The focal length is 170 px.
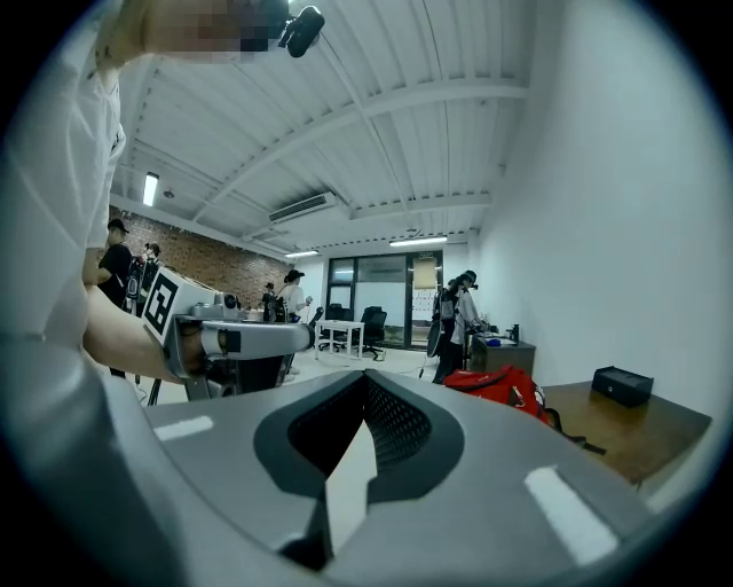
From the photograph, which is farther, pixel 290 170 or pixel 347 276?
pixel 347 276

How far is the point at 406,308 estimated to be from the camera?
4.364 meters

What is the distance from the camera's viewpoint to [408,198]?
2709mm

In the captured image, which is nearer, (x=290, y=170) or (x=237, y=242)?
(x=290, y=170)

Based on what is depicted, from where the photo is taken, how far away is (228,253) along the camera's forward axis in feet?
12.423

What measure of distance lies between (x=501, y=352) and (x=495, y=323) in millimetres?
1278

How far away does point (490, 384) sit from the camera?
424 mm

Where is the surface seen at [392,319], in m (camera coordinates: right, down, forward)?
(0.640, 0.812, 4.513)

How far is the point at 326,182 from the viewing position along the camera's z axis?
2.396 metres

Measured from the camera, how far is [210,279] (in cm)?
334.8

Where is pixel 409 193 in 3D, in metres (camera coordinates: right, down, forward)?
(0.669, -1.545, 2.555)

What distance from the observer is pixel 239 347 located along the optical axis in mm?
135

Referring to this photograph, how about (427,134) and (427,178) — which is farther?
(427,178)

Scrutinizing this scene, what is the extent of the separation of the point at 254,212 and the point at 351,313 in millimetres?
3416

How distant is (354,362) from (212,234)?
14.863 feet

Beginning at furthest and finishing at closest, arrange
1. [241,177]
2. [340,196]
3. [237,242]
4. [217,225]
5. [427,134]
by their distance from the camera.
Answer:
1. [237,242]
2. [217,225]
3. [340,196]
4. [241,177]
5. [427,134]

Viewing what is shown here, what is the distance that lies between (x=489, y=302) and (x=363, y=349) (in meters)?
2.784

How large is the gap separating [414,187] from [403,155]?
2.166ft

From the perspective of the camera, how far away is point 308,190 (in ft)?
8.468

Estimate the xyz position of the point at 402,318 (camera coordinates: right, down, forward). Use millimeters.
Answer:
(896, 767, 4409)

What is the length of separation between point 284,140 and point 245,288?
4.068 metres

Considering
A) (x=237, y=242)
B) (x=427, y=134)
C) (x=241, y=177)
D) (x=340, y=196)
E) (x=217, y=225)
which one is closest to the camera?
(x=427, y=134)

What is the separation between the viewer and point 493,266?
2.477m
